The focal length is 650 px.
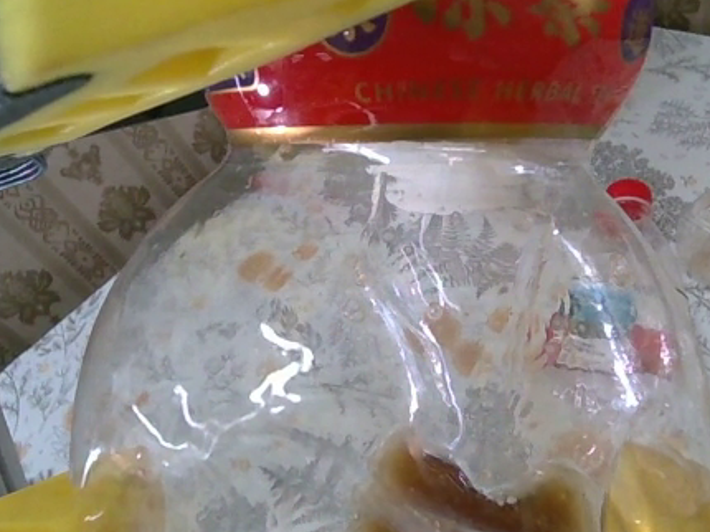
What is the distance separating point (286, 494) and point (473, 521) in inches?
0.77

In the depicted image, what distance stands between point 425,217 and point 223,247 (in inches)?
0.95

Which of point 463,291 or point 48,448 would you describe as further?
point 48,448

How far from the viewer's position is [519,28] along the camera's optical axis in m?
0.064

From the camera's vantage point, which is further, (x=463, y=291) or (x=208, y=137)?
(x=208, y=137)

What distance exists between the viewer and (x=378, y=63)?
65mm

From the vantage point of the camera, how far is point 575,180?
2.87 inches

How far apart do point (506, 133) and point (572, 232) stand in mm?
14

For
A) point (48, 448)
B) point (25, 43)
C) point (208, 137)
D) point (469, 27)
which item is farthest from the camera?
point (208, 137)

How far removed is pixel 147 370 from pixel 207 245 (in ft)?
0.052

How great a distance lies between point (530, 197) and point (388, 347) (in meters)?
0.023

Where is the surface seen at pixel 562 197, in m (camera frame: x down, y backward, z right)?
(-0.008, -0.072, 0.024)

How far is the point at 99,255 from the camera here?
0.752 m

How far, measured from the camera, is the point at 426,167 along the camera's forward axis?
69 millimetres

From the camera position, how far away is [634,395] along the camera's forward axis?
72mm

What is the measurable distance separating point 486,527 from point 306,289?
0.031 metres

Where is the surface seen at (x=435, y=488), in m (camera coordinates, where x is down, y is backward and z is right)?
(0.023, -0.067, 0.008)

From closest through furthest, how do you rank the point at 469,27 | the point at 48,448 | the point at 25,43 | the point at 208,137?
the point at 25,43
the point at 469,27
the point at 48,448
the point at 208,137

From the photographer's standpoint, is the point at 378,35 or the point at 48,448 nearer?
the point at 378,35

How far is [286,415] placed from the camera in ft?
0.229

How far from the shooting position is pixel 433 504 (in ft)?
0.220

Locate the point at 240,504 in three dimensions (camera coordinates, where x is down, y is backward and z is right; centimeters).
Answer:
(2.5, -6.9, -1.2)

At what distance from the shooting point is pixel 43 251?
713 mm
